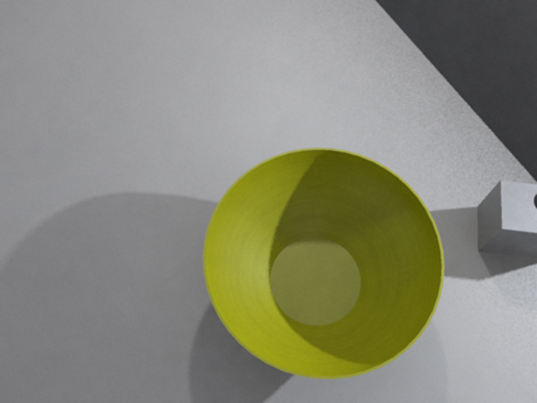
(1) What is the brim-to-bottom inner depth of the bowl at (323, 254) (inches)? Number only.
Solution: 3.2
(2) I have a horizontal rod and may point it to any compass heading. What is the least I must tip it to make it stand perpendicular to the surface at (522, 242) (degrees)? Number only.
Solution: 0
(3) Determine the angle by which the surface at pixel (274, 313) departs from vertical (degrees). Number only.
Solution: 44
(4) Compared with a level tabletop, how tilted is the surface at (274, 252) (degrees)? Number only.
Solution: 44
